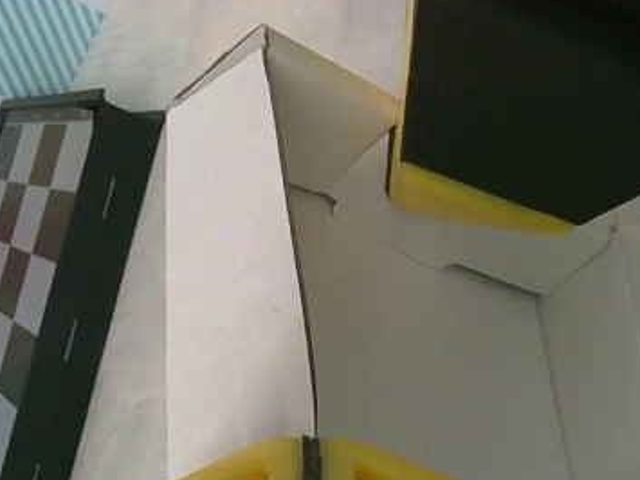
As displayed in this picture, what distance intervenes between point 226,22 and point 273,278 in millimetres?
310

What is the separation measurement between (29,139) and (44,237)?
90 mm

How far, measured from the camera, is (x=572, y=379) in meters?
0.199

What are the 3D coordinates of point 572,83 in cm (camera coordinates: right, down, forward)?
(3.8, -2.3, 10.5)

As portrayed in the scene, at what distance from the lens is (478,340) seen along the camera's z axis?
184mm

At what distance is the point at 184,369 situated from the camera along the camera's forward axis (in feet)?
0.371

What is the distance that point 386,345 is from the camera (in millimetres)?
160

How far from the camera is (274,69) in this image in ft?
0.418

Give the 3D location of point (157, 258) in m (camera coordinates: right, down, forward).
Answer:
(-0.087, 0.010, 0.381)

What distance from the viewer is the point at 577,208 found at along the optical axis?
12.7cm

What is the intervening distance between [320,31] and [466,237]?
17.5 centimetres

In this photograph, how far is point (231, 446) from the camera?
10.2 cm

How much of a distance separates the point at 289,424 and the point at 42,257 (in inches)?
13.26

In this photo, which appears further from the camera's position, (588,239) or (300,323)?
(588,239)

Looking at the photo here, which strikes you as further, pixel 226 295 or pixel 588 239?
pixel 588 239

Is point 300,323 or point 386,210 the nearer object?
point 300,323

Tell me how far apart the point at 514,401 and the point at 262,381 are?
10.5 centimetres

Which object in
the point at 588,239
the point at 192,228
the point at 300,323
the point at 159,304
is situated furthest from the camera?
the point at 159,304

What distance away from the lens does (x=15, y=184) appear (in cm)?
45.6

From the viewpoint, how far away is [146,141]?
40.3cm

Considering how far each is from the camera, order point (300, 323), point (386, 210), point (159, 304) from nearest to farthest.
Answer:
point (300, 323) < point (386, 210) < point (159, 304)

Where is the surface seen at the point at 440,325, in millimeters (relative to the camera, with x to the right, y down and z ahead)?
(30, 21, 176)

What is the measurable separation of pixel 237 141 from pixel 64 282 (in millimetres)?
292
